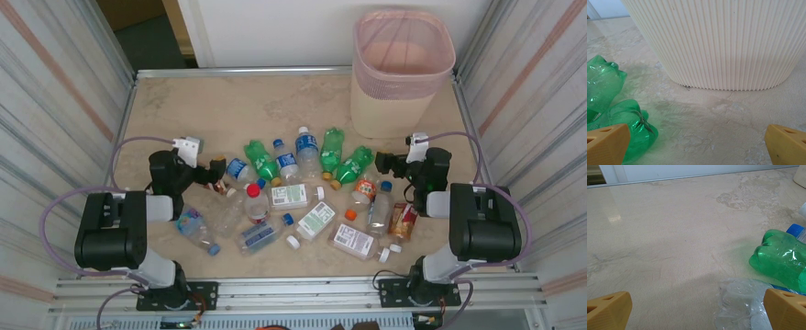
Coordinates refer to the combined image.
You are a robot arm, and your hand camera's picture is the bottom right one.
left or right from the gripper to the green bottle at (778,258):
right
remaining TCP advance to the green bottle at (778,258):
63 millimeters
